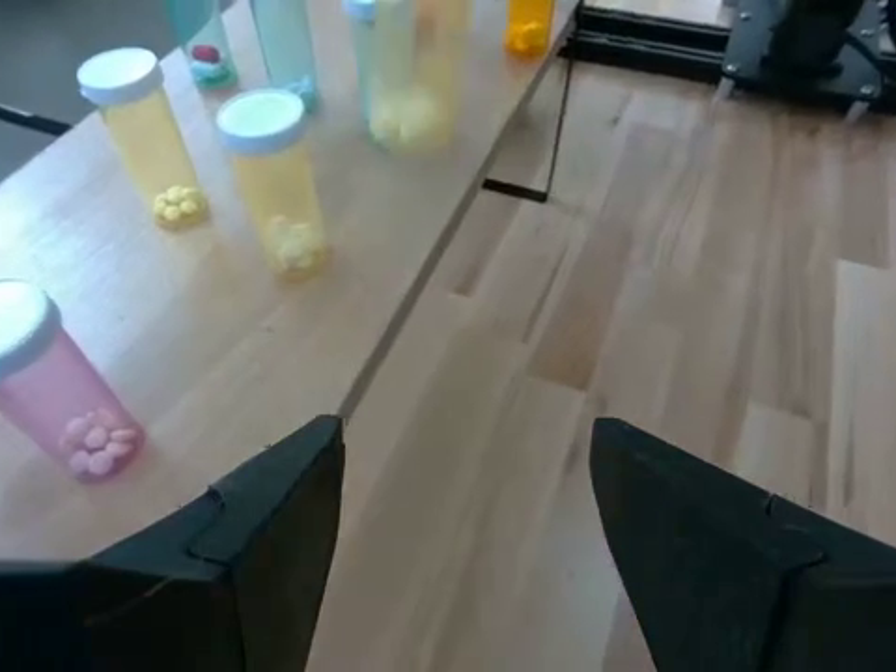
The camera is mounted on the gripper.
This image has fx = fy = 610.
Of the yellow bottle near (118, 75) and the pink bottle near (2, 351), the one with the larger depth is the yellow bottle.
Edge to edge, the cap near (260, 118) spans 26 mm.
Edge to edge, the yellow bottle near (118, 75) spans 23 mm.
